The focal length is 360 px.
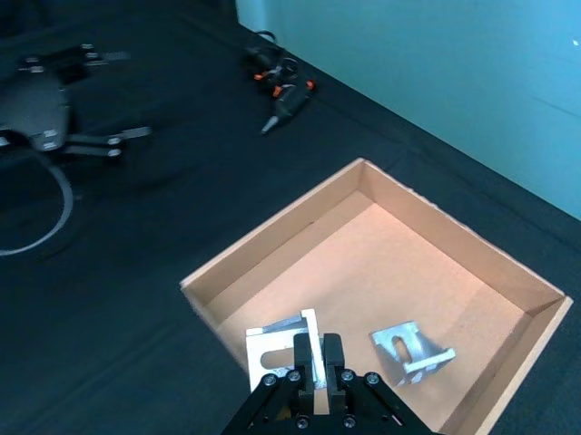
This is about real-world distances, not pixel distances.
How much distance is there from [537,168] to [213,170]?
0.566 m

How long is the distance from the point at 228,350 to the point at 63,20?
0.638m

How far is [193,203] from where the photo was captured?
35.6 cm

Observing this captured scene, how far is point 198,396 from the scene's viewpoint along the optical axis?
0.247m

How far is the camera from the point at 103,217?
343 mm

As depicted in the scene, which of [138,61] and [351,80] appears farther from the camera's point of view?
[351,80]

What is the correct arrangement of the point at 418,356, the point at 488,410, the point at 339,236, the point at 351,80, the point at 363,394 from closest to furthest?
the point at 363,394
the point at 488,410
the point at 418,356
the point at 339,236
the point at 351,80

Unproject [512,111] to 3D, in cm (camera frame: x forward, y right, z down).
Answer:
(60.0, 37.7, -18.2)

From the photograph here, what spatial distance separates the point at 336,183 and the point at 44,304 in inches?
10.47

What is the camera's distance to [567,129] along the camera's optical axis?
1.808 feet

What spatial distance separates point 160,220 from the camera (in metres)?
0.341

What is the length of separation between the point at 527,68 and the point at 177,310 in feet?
2.007

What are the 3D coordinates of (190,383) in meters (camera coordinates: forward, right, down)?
(0.252, -0.071, 0.118)

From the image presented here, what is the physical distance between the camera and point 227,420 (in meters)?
0.238

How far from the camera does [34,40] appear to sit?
550mm

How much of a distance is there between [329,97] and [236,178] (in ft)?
0.605

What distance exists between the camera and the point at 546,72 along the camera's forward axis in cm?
53.3

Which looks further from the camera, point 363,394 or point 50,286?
point 50,286

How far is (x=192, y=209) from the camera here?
0.350m

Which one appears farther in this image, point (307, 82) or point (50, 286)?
point (307, 82)

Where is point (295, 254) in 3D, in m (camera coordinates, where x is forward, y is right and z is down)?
(0.318, 0.005, 0.032)

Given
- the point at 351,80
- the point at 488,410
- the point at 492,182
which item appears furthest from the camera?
the point at 351,80
